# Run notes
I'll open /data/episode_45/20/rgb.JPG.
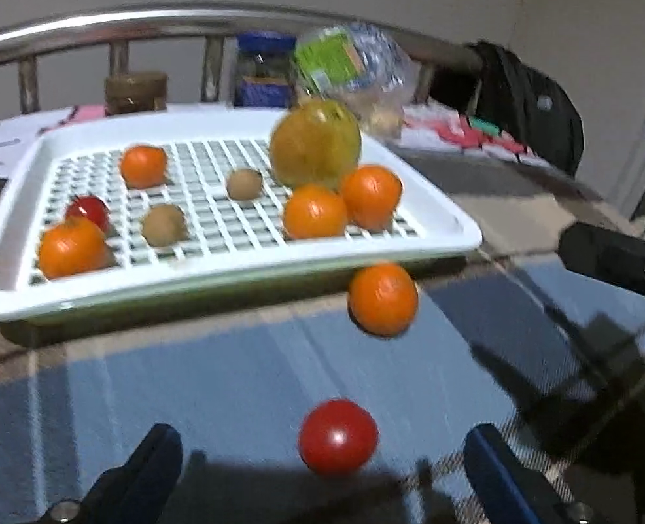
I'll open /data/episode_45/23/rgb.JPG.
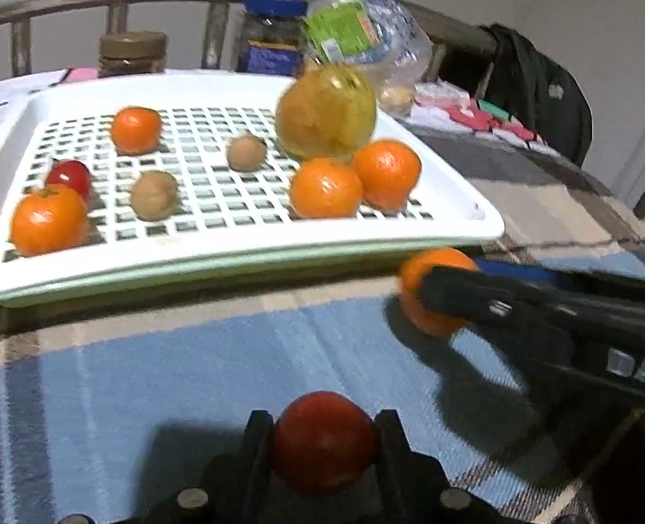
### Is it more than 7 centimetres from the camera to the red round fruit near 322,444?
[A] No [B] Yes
B

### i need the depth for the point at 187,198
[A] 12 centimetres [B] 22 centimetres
B

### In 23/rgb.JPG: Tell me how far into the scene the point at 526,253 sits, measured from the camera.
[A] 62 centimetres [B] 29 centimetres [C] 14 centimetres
B

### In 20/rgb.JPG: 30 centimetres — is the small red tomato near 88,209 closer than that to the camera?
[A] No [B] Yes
B

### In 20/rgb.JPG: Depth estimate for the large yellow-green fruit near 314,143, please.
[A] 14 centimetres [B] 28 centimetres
B

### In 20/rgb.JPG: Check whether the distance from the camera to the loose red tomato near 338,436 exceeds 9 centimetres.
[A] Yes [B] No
A

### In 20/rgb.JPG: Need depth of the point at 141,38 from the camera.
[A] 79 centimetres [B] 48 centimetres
B

